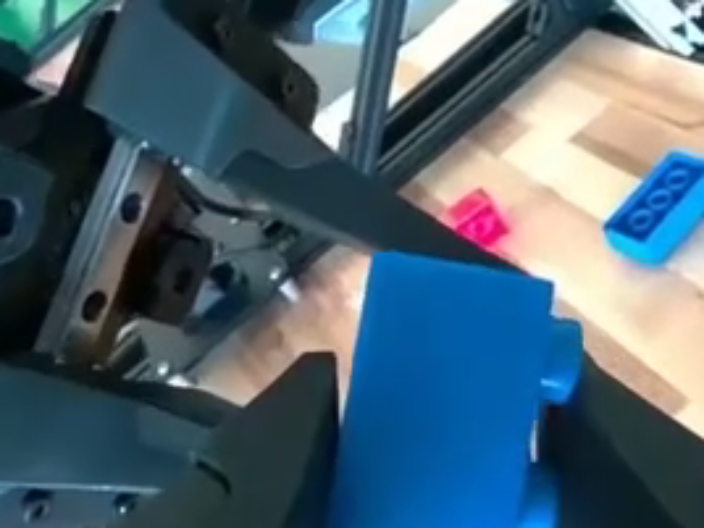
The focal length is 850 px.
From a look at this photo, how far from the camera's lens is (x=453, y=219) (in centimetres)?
57.2

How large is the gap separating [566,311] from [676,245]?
0.07m

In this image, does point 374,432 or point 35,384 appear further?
point 35,384

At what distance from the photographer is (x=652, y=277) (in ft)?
1.54

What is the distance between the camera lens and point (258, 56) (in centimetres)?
15.9

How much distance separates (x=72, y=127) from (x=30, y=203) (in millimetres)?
18

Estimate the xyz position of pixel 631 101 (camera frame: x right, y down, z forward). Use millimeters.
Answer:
(193, -112, 582)

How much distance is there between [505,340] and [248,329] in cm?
56.8

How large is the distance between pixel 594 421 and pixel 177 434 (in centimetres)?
8.5

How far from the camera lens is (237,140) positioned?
0.14 metres

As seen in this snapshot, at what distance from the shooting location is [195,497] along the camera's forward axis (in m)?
0.07

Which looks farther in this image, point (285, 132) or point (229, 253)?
point (229, 253)

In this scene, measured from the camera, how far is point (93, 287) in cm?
15.8

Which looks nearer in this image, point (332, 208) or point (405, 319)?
point (405, 319)

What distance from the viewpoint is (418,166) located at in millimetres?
669

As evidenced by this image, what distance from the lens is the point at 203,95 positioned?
14.3cm

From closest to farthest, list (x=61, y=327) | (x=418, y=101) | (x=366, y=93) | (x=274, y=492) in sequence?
(x=274, y=492), (x=61, y=327), (x=366, y=93), (x=418, y=101)

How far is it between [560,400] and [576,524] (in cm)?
1.3

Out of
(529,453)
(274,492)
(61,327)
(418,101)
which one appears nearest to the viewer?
(274,492)

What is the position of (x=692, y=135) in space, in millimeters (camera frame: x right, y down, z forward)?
(212, -80, 527)

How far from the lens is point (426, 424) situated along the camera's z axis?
9.1 cm

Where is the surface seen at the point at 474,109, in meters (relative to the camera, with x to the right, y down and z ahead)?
(0.096, -0.122, 0.669)

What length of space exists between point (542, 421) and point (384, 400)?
1.8cm
